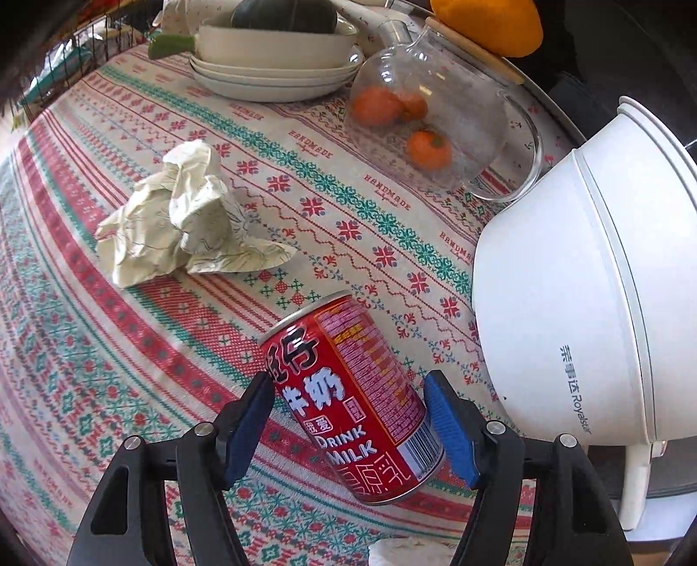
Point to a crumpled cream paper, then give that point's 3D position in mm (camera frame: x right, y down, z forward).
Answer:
(182, 221), at (-63, -32, 84)

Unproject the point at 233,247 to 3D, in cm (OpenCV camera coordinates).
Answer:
(-5.2, -2.6, 10.9)

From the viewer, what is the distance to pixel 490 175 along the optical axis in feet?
0.812

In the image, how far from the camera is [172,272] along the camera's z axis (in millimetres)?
121

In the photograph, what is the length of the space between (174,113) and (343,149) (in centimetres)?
15.3

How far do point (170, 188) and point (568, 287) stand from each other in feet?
0.650

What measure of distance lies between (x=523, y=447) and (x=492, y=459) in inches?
0.45

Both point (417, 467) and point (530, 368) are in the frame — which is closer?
point (417, 467)

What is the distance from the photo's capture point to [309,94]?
0.174m

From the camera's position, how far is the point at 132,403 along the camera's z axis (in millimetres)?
95

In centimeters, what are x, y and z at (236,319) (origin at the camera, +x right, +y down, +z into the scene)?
(-5.8, 0.7, 12.7)

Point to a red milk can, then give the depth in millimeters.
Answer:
[352, 400], 90 millimeters

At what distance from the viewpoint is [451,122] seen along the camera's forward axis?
6.28 inches

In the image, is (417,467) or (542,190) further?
(542,190)

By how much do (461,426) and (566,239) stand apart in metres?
0.103

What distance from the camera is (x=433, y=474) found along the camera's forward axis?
0.296ft

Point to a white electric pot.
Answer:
[583, 304]

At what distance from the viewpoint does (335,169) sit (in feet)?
0.574

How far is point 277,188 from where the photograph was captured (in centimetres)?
15.6

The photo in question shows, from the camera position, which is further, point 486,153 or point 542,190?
point 486,153

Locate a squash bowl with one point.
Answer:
[270,56]
